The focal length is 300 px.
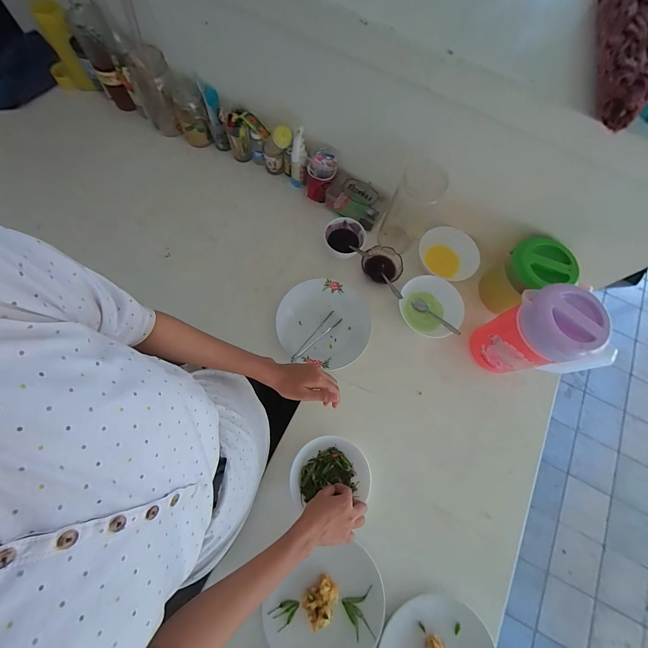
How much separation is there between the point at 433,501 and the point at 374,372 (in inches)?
10.63

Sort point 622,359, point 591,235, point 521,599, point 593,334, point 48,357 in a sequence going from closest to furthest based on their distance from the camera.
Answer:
point 48,357 < point 593,334 < point 591,235 < point 521,599 < point 622,359

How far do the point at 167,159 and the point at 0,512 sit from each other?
0.874m

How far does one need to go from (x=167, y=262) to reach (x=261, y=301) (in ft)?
0.801

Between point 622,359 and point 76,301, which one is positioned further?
point 622,359

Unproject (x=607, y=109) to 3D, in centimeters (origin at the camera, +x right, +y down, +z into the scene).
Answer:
(37.6, -28.4, 39.9)

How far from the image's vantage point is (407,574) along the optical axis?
1.769 ft

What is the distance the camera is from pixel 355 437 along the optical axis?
0.629 metres

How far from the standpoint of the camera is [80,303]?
250mm

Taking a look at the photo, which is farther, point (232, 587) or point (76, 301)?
point (232, 587)

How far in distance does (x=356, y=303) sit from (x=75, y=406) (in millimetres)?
554

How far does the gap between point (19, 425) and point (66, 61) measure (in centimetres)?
105.7

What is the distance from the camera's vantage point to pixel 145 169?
2.665 ft

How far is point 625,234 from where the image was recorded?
22.63 inches

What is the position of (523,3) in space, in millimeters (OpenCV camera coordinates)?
(350, -562, 529)

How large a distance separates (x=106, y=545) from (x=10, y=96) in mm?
1196

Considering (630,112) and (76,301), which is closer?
(76,301)

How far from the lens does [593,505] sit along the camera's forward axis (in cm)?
127.6

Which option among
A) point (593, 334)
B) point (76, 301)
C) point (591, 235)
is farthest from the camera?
point (591, 235)

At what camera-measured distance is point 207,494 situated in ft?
1.020

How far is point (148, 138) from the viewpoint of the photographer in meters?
0.812

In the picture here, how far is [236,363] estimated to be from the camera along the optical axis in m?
0.455

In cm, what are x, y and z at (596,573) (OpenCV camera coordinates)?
(108.7, 99.4, 120.0)
